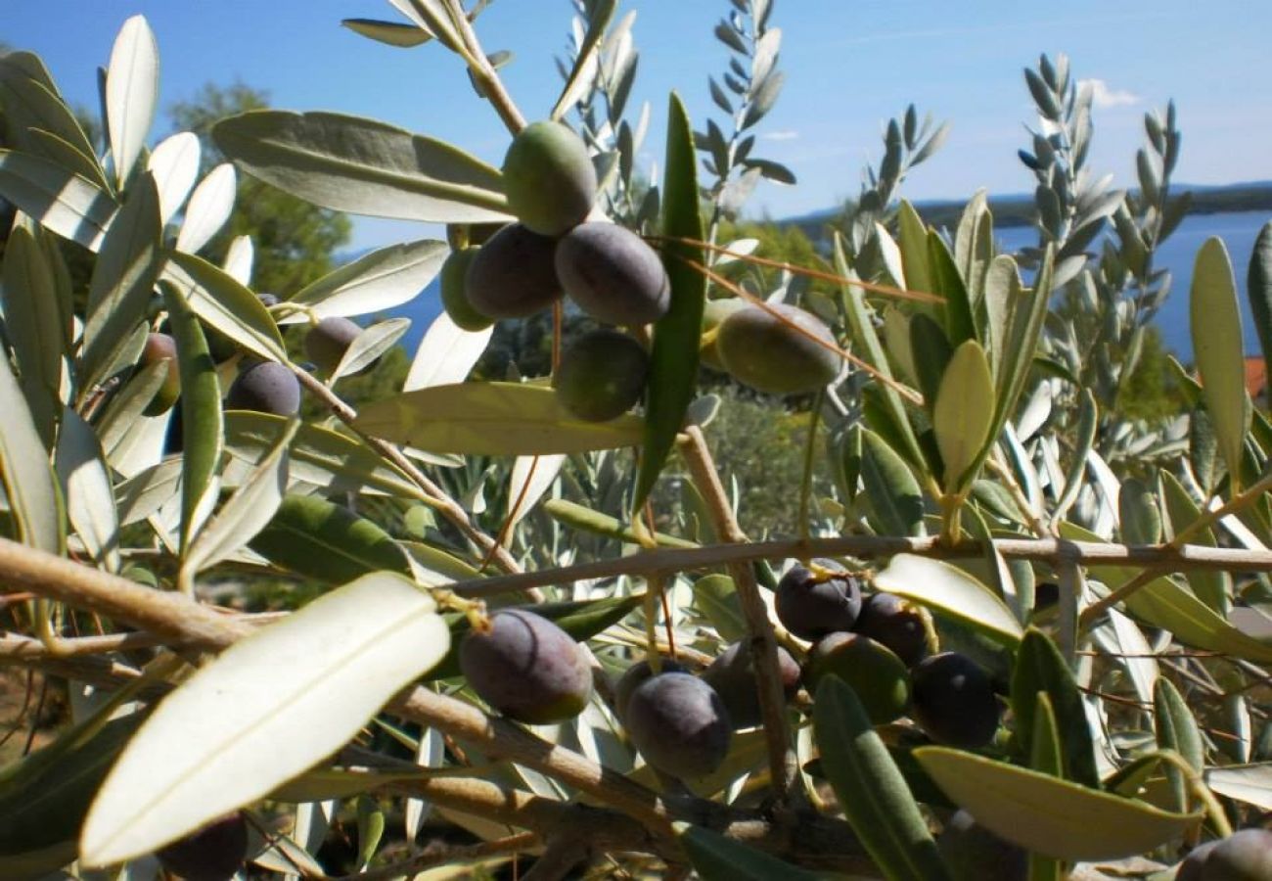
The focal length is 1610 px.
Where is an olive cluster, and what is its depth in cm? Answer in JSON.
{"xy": [563, 269], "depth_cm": 24.2}
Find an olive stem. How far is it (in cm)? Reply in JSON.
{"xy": [751, 614], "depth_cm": 28.5}
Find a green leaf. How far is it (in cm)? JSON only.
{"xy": [681, 313], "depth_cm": 24.6}
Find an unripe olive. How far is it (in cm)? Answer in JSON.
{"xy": [526, 668], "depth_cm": 25.4}
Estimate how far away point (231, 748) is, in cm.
19.7
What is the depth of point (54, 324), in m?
0.29
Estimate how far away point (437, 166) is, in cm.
25.8
